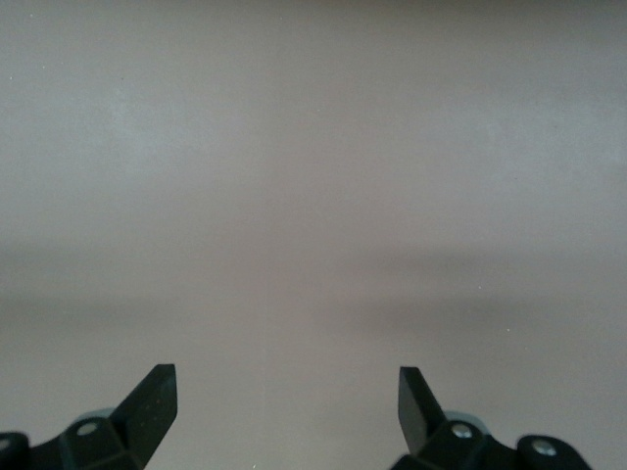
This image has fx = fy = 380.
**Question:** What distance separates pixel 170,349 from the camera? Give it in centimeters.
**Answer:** 53.3

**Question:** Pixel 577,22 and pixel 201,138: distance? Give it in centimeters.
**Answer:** 51.0

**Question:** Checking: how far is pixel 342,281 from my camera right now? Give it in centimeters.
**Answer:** 52.7

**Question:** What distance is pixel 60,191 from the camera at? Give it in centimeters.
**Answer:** 49.4

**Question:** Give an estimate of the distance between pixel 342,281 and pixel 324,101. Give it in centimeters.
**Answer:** 24.2

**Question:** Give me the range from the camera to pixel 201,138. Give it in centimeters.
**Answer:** 49.0

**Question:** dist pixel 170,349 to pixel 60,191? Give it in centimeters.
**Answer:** 25.8

